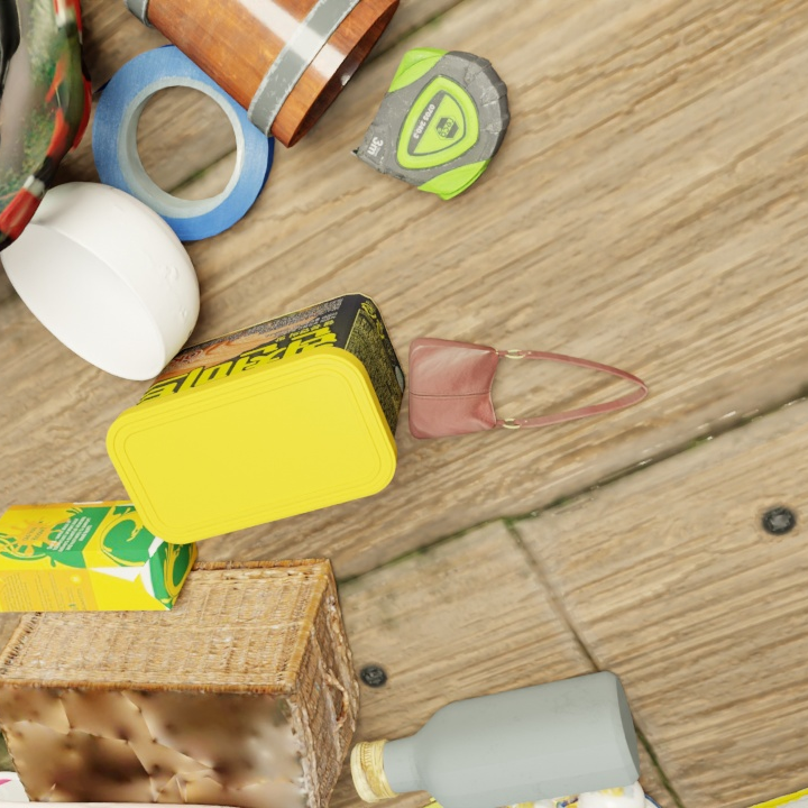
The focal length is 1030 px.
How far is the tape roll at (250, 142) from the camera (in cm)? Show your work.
Edge pixels: (105, 85), (247, 212)
True span ≈ 9.5 cm
Span in the image = √((247 − 105)² + (212 − 85)²) = 191 px
Depth = focal length × true span ÷ span in the image = 1030 × 9.5 ÷ 191 = 51.2 cm
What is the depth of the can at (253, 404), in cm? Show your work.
Edge pixels: (118, 476), (404, 380)
True span ≈ 15.3 cm
Span in the image = √((404 − 118)² + (476 − 380)²) = 302 px
Depth = focal length × true span ÷ span in the image = 1030 × 15.3 ÷ 302 = 52.2 cm
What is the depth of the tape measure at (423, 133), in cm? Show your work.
Edge pixels: (476, 54), (408, 184)
True span ≈ 6.8 cm
Span in the image = √((476 − 408)² + (184 − 54)²) = 147 px
Depth = focal length × true span ÷ span in the image = 1030 × 6.8 ÷ 147 = 47.6 cm
